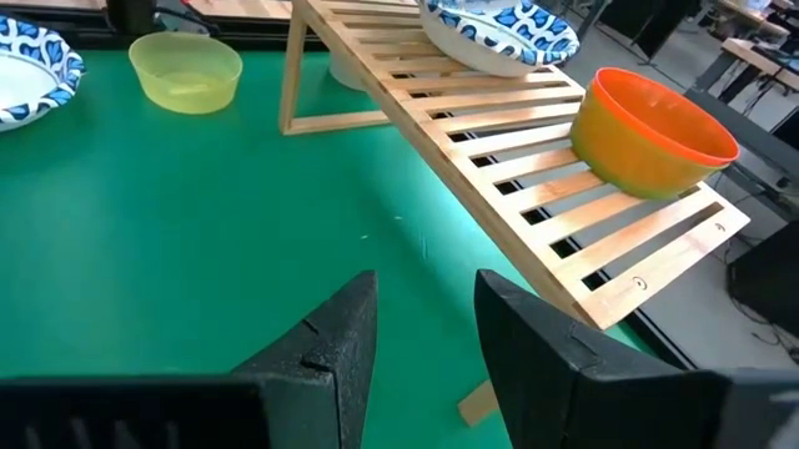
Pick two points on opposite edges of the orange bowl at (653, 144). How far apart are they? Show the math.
Actual size ~ 10.1 cm
Edges: (582, 104), (708, 174)
Size in pixels = sqrt((708 - 582)**2 + (174 - 104)**2) = 144 px
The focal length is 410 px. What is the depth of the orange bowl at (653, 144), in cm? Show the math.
Depth = focal length * actual size / size in pixels = 410 * 10.1 / 144 = 28.8 cm
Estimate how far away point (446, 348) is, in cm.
37.2
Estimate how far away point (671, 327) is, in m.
1.70
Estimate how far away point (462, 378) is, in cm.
35.6
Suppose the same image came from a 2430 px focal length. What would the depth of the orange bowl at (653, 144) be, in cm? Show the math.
Depth = focal length * actual size / size in pixels = 2430 * 10.1 / 144 = 170.4 cm
